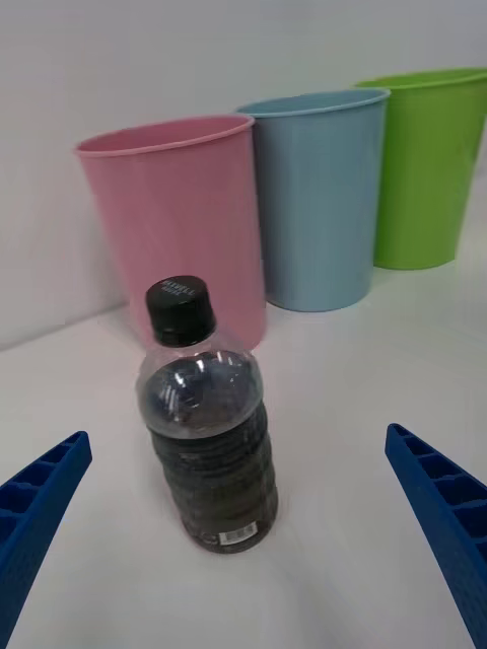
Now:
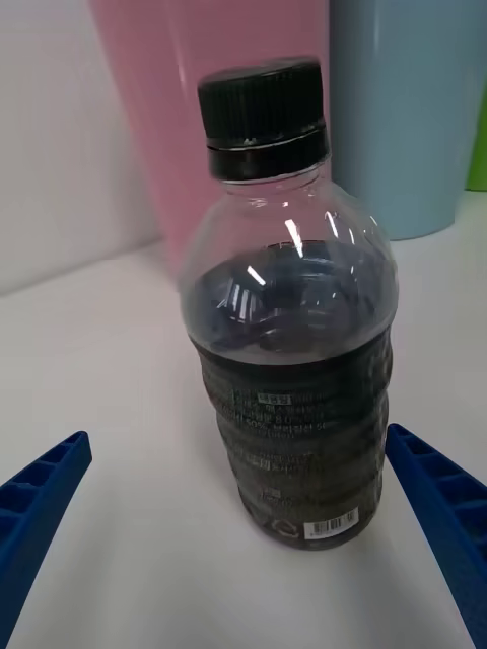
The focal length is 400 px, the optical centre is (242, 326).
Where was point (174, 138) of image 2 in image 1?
[147, 247]
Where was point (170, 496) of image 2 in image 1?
[141, 513]
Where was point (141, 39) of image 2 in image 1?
[125, 186]
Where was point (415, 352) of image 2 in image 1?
[322, 404]
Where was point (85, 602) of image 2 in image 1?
[81, 585]
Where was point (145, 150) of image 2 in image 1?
[126, 251]
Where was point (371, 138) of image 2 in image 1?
[300, 236]
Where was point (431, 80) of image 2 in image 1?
[339, 201]
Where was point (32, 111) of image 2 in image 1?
[36, 208]
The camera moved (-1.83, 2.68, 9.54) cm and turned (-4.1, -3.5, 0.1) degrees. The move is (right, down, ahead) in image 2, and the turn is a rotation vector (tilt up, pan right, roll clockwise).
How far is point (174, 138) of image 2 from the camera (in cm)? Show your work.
Match in image 1: (147, 247)
Lens distortion: small
Corrected for the turn = (147, 247) rotated by (4.1, 3.5, -0.1) degrees = (171, 218)
Parallax in y = 218 - 138 = 80 px
Pixels from centre = 218 - 326 = -108 px
Depth = (focal length · move down - pixels from centre · move ahead) / parallax = (400 · 2.68 - (-108) · 9.54) / 80 = (1072 - (-1030.32)) / 80 = 2102.32 / 80 = 26.3 cm
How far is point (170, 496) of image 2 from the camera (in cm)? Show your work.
Match in image 1: (141, 513)
Lens distortion: small
Corrected for the turn = (141, 513) rotated by (4.1, 3.5, -0.1) degrees = (170, 477)
Parallax in y = 477 - 496 = -19 px
Pixels from centre = 477 - 326 = 151 px
Depth = (focal length · move down - pixels from centre · move ahead) / parallax = (400 · 2.68 - 151 · 9.54) / (-19) = (1072 - 1440.54) / (-19) = -368.54 / (-19) = 19.4 cm
